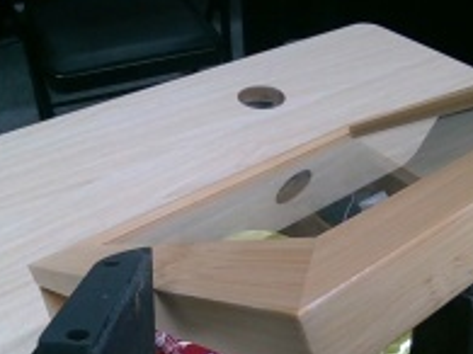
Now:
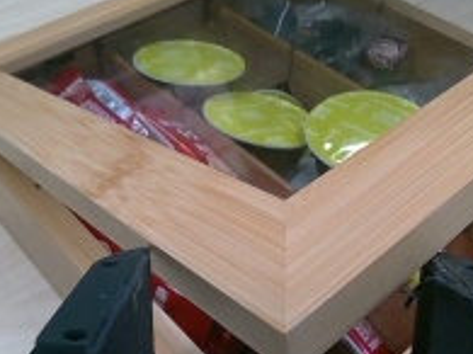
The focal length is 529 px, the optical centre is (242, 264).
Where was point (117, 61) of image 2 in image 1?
hidden
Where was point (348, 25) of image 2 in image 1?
hidden
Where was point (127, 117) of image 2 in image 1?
hidden
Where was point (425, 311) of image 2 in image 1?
on the gripper
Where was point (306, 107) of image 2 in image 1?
hidden
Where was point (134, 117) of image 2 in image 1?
hidden
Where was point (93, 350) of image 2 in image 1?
on the gripper
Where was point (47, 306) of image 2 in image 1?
out of view
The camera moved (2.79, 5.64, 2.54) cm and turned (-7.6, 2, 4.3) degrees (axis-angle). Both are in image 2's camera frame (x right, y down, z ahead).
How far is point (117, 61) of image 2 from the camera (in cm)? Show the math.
Same point in image 1: hidden, so can't triangulate
Estimated depth ~ 25.4 cm
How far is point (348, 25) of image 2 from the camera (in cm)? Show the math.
Same point in image 1: hidden, so can't triangulate
Estimated depth ~ 28.2 cm
